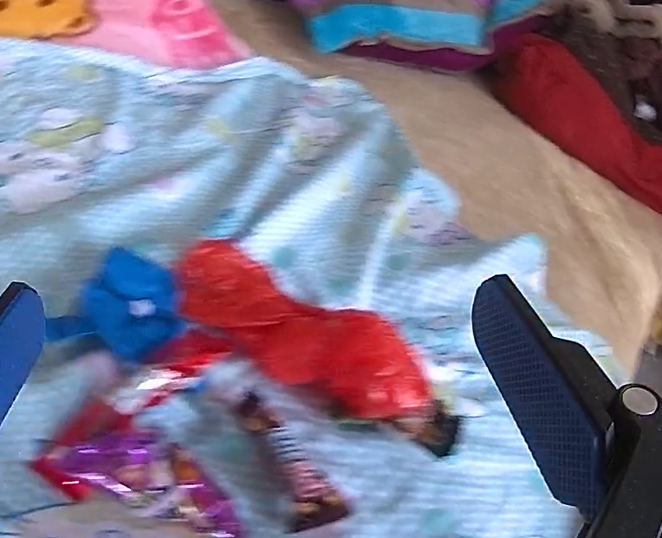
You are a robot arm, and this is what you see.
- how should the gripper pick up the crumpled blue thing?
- pinch it gently from the sides
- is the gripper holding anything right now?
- no, its jaws are open and empty.
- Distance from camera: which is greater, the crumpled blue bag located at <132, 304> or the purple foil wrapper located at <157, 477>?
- the crumpled blue bag
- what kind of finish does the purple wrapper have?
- shiny, foil-like
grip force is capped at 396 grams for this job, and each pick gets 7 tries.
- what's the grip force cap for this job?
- 396 grams
